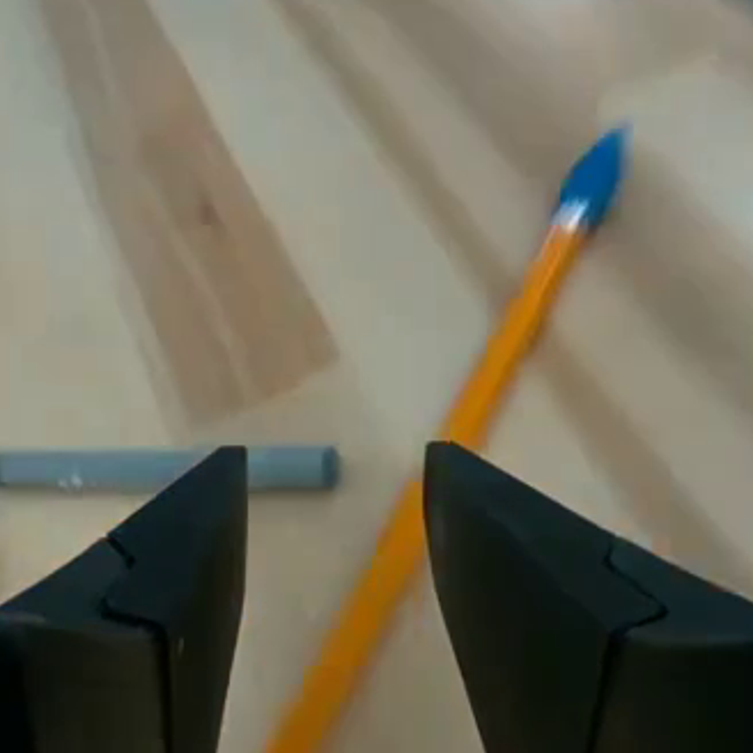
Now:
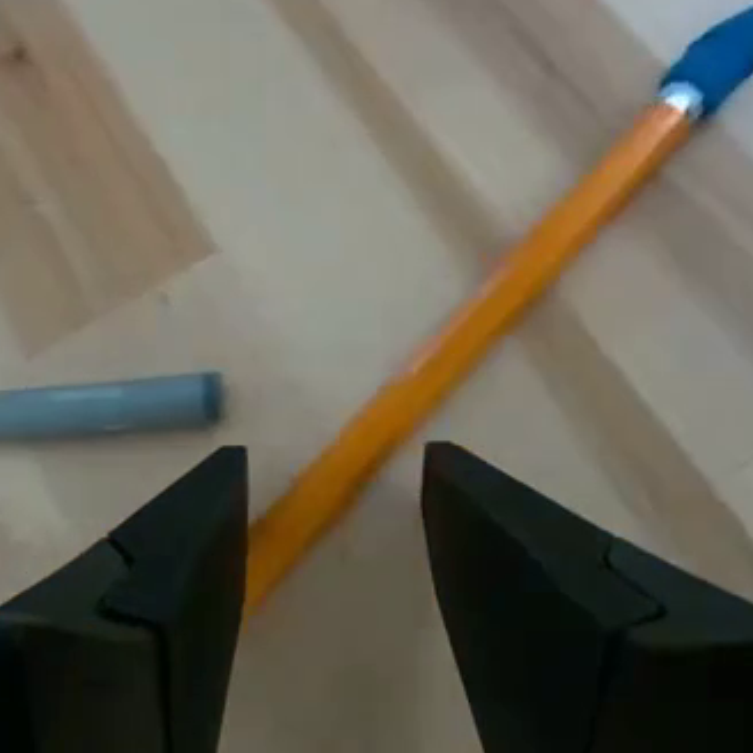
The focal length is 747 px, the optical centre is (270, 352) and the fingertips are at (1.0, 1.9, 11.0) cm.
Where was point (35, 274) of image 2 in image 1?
[207, 371]
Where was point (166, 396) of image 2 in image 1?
[294, 462]
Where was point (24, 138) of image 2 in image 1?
[208, 276]
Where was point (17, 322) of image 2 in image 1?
[189, 405]
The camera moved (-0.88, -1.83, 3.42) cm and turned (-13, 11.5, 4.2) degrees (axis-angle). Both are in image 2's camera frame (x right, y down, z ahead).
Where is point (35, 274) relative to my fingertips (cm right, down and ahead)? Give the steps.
In image 1: (207, 371)
Lens distortion: small
Without the rotation = (207, 371) rotated by (13, -11.5, -4.2) degrees = (43, 207)
Shift in y = 207 - 274 = -67 px
Pixels from centre = 207 - 352 = -145 px
Depth = (focal length * move down - pixels from centre * move ahead) / shift = (747 * (-1.83) - (-145) * 3.42) / (-67) = (-1367.01 - (-495.9)) / (-67) = -871.11 / (-67) = 13.0 cm
Right of the camera = (x - centre x) * depth / focal length = (35 - 270) * 13.0 / 747 = -4.1 cm
Down from the camera = (y - centre y) * depth / focal length = (274 - 352) * 13.0 / 747 = -1.4 cm
From the fingertips = (right, down, depth) - fingertips = (-4.1, -1.4, 13.0) - (1.0, 1.9, 11.0) = (-5.1, -3.3, 2.0) cm
Is that point where the fingertips would close? no
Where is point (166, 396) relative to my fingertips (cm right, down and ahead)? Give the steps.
In image 1: (294, 462)
Lens distortion: small
Without the rotation = (294, 462) rotated by (13, -11.5, -4.2) degrees = (145, 295)
Shift in y = 295 - 396 = -101 px
Pixels from centre = 295 - 352 = -57 px
Depth = (focal length * move down - pixels from centre * move ahead) / shift = (747 * (-1.83) - (-57) * 3.42) / (-101) = (-1367.01 - (-194.94)) / (-101) = -1172.07 / (-101) = 11.6 cm
Right of the camera = (x - centre x) * depth / focal length = (166 - 270) * 11.6 / 747 = -1.6 cm
Down from the camera = (y - centre y) * depth / focal length = (396 - 352) * 11.6 / 747 = 0.7 cm
From the fingertips = (right, down, depth) - fingertips = (-1.6, 0.7, 11.6) - (1.0, 1.9, 11.0) = (-2.6, -1.2, 0.6) cm
Is that point where the fingertips would close? maybe
